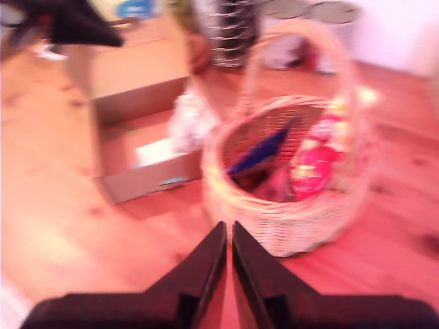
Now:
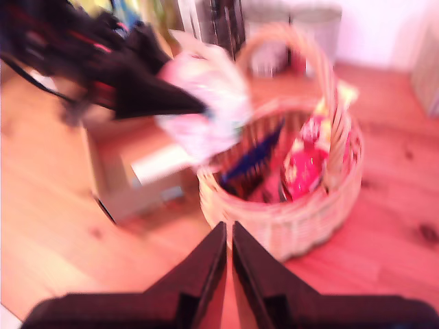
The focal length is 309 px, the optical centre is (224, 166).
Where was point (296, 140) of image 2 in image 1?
[307, 138]
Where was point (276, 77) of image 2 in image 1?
[289, 71]
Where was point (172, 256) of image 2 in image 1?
[170, 244]
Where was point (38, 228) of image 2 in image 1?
[38, 204]
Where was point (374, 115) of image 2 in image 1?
[387, 118]
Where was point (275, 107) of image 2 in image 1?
[287, 102]
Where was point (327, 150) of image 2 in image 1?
[339, 151]
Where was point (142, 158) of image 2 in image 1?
[147, 142]
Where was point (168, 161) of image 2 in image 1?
[173, 147]
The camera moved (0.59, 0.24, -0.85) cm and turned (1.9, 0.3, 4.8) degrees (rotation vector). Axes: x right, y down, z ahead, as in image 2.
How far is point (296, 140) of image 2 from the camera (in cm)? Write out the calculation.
In image 1: (307, 138)
Lens distortion: small
With the camera's turn undone = (307, 138) rotated by (-1.9, -0.3, -4.8) degrees = (303, 142)
Disparity in x = 303 − 296 = 7 px, too small to triangulate
Estimated depth ≈ 35.8 cm
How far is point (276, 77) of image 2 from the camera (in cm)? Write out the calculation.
In image 1: (289, 71)
Lens distortion: small
With the camera's turn undone = (289, 71) rotated by (-1.9, -0.3, -4.8) degrees = (279, 77)
Disparity in x = 279 − 276 = 3 px, too small to triangulate
Estimated depth ≈ 70.7 cm
